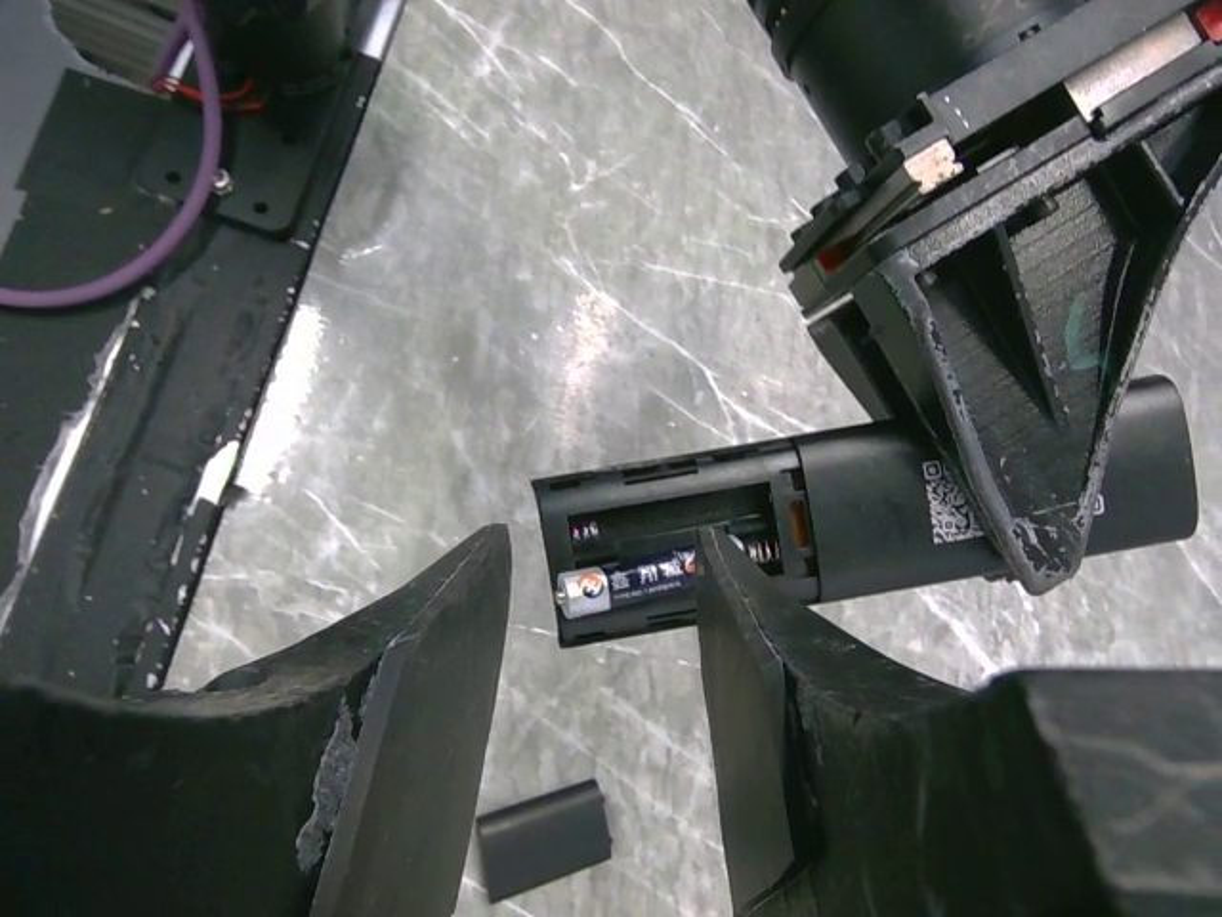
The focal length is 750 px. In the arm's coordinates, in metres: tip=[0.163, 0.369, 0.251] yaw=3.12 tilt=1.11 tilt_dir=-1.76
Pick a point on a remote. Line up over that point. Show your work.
Remote: at (877, 501)
Going straight down, the gripper lands at: (571, 555)
Offset right in the picture ≈ 0.064 m
Offset up in the picture ≈ 0.011 m
Picture right, in the arm's axes = (cos(yaw), sin(yaw)) = (cos(3.12), sin(3.12)) = (-1.000, 0.022)
Picture up, in the arm's axes = (-sin(yaw), cos(yaw)) = (-0.022, -1.000)
Move = offset right * picture right + offset up * picture up = 0.064 * (-1.000, 0.022) + 0.011 * (-0.022, -1.000) = (-0.064, -0.010) m
Target = tip + move = (0.163, 0.369) + (-0.064, -0.010) = (0.099, 0.359) m
Distance to move = sqrt((-0.064)^2 + (-0.010)^2) = 0.065 m
Lined up before the move (within 0.02 m)? 0.065 >= 0.02, so no
